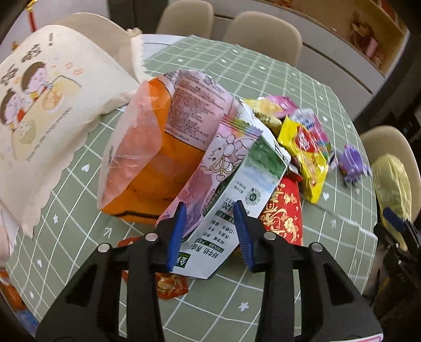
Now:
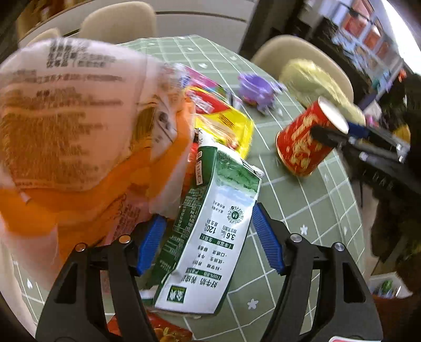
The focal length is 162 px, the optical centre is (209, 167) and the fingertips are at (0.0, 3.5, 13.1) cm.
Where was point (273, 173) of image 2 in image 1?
[326, 229]
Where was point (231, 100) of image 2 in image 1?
[331, 159]
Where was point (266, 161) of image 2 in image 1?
[327, 218]
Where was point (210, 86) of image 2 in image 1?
[323, 140]
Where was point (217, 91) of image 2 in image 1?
[326, 147]
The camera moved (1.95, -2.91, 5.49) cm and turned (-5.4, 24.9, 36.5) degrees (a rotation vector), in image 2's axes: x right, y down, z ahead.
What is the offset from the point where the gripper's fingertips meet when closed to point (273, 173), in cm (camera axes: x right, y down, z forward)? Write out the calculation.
Same point in image 1: (326, 229)
Lens distortion: too large to triangulate
Estimated depth: about 19.2 cm
Right of the camera: about 8.0 cm
Down from the camera: about 0.7 cm
Offset = (right, down, depth) - fingertips = (8.0, 0.7, 19.2) - (0.0, 3.5, 13.1) = (8.0, -2.8, 6.1) cm
Between the fingers? no
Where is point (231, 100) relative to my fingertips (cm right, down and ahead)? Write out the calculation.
Same point in image 1: (331, 159)
Lens distortion: too large to triangulate
Estimated depth: about 20.2 cm
Right of the camera: about 3.0 cm
Down from the camera: about -9.0 cm
Offset = (right, down, depth) - fingertips = (3.0, -9.0, 20.2) - (0.0, 3.5, 13.1) = (3.0, -12.5, 7.1) cm
Between the fingers? no
